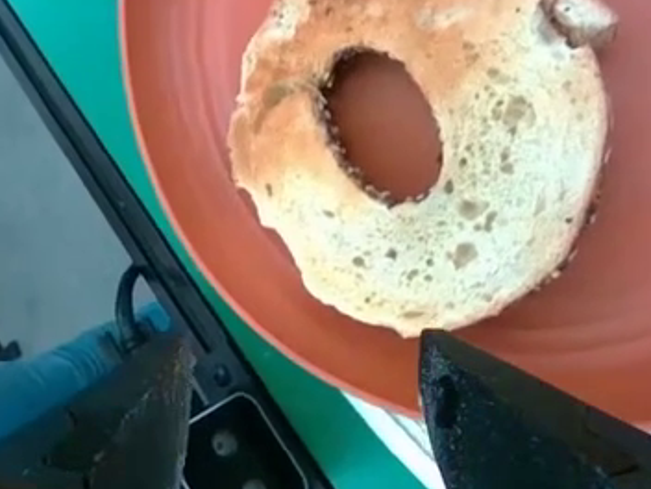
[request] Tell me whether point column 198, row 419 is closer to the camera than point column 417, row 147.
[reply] No
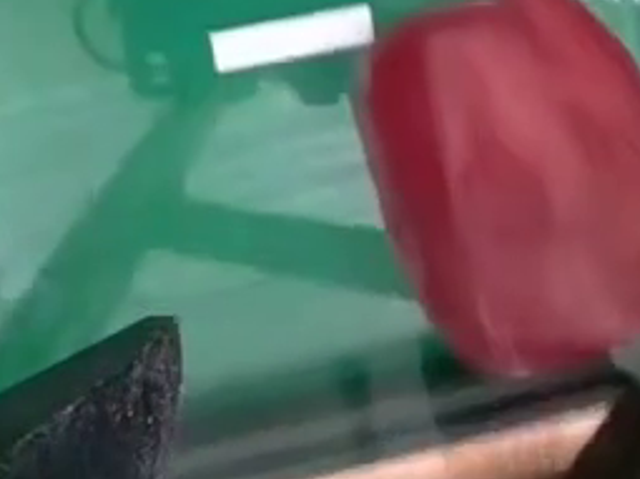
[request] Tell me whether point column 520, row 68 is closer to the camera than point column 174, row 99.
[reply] Yes
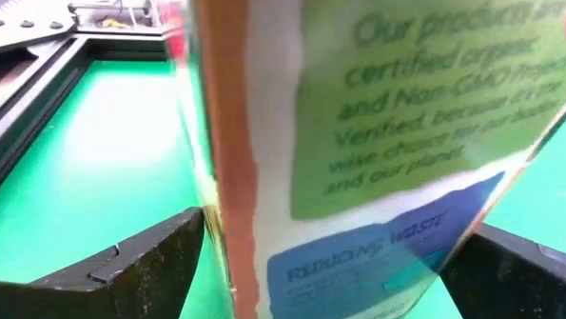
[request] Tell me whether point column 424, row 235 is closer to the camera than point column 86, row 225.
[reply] Yes
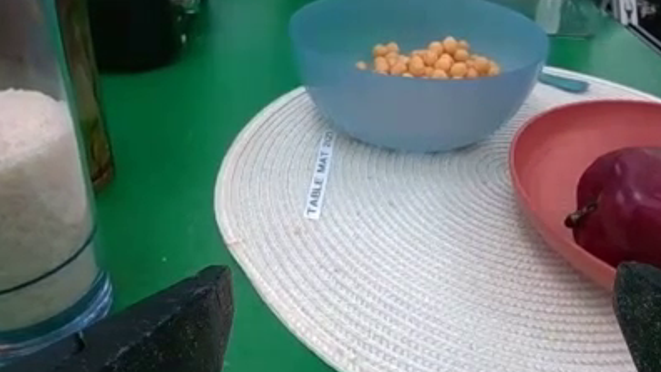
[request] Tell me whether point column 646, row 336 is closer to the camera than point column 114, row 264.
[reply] Yes
